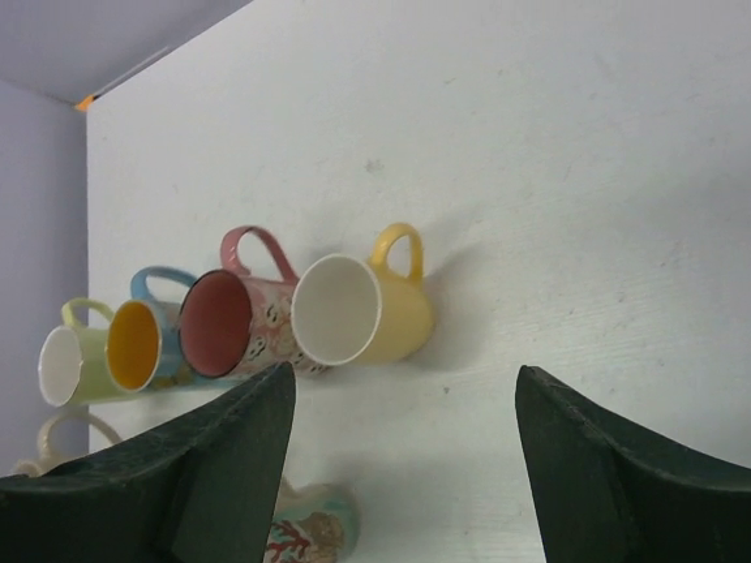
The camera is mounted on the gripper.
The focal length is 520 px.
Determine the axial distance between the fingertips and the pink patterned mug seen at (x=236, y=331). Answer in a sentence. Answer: It's 17.8cm.
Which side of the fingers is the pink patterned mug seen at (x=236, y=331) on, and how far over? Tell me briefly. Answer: Best guess: 14.4cm left.
